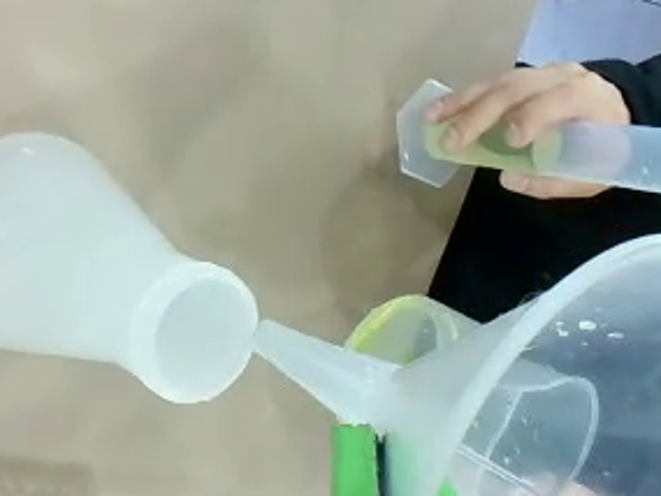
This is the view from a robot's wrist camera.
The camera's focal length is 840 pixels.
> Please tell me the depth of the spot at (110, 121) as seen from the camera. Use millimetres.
Around 414 millimetres
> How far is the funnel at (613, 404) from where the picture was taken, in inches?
Around 6.7 inches
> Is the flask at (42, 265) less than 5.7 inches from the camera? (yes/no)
No
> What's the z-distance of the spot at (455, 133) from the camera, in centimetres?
Around 46.6 centimetres
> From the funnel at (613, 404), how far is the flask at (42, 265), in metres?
Around 0.220 metres
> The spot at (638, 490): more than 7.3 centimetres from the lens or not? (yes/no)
Yes
